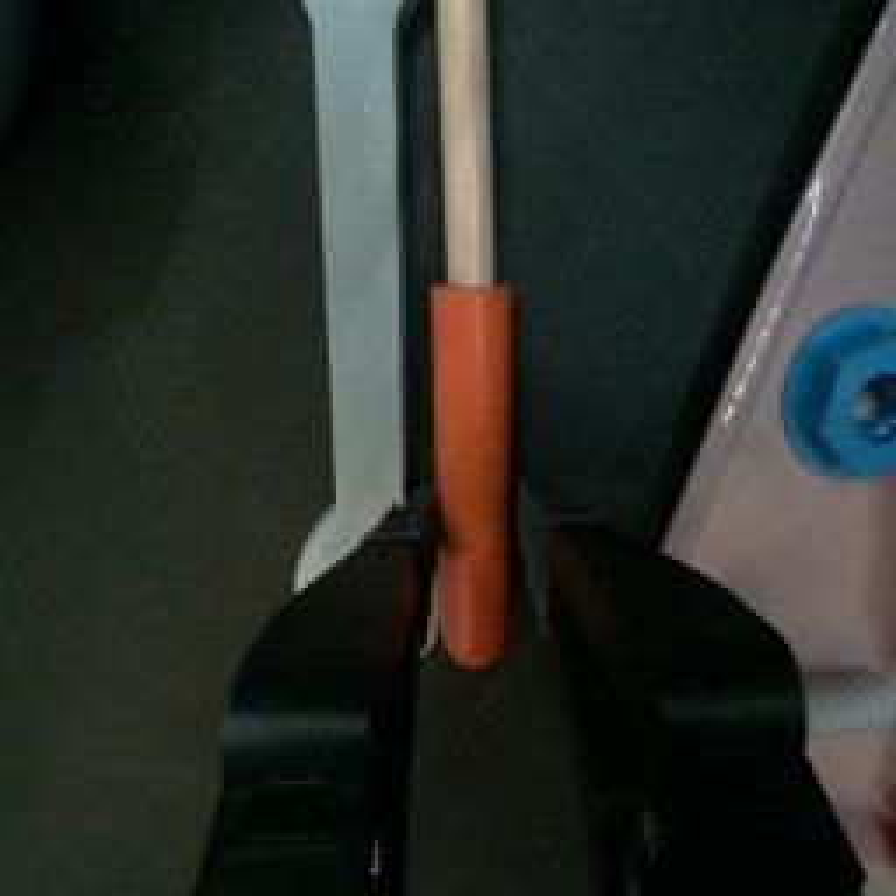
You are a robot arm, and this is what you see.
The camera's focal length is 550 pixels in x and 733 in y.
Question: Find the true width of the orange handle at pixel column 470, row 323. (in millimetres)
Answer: 19 millimetres

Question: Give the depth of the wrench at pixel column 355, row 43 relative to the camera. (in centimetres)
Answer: 12.5 centimetres

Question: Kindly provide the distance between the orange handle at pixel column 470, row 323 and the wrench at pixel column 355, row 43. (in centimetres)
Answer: 5.5 centimetres

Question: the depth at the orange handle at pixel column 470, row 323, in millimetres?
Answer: 133 millimetres

